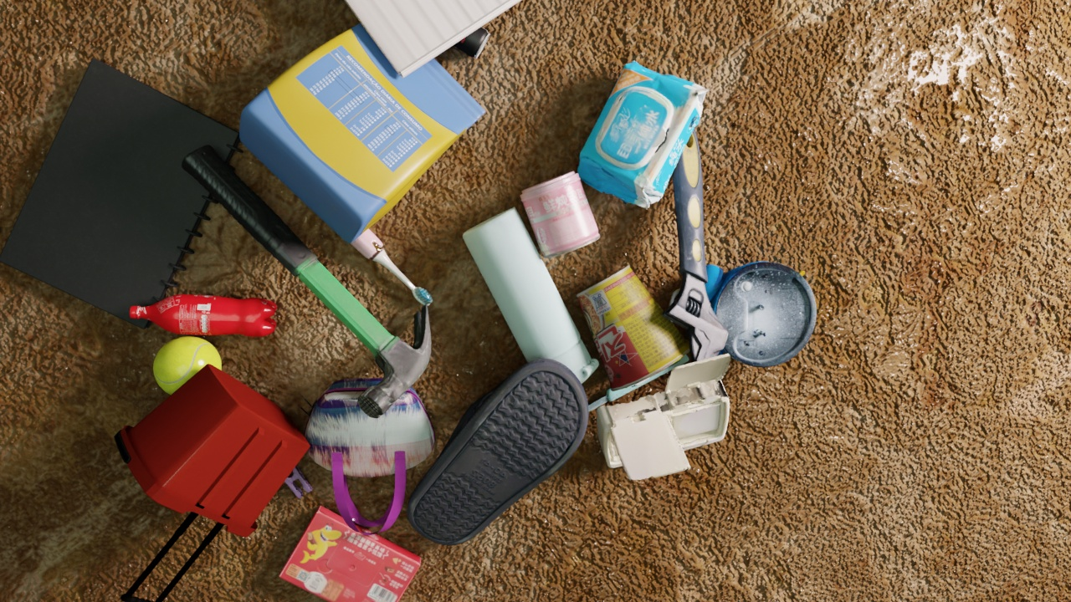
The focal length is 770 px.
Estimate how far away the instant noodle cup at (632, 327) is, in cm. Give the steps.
Opposite edges: (607, 277), (655, 372)
Actual span across the view ≈ 11.5 cm
Apparent span = sqrt((655 - 607)^2 + (372 - 277)^2) = 106 px
Distance from the camera = focal length * actual span / apparent span = 770 * 11.5 / 106 = 83.5 cm
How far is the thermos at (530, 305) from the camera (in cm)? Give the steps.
Opposite edges: (492, 217), (581, 382)
Actual span across the view ≈ 20.3 cm
Apparent span = sqrt((581 - 492)^2 + (382 - 217)^2) = 187 px
Distance from the camera = focal length * actual span / apparent span = 770 * 20.3 / 187 = 83.6 cm
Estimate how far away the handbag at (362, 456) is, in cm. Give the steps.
Opposite edges: (371, 378), (372, 530)
Actual span across the view ≈ 16.6 cm
Apparent span = sqrt((372 - 371)^2 + (530 - 378)^2) = 152 px
Distance from the camera = focal length * actual span / apparent span = 770 * 16.6 / 152 = 84.1 cm
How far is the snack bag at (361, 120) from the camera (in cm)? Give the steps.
Opposite edges: (437, 61), (302, 201)
Actual span across the view ≈ 19.7 cm
Apparent span = sqrt((437 - 302)^2 + (201 - 61)^2) = 194 px
Distance from the camera = focal length * actual span / apparent span = 770 * 19.7 / 194 = 78.2 cm
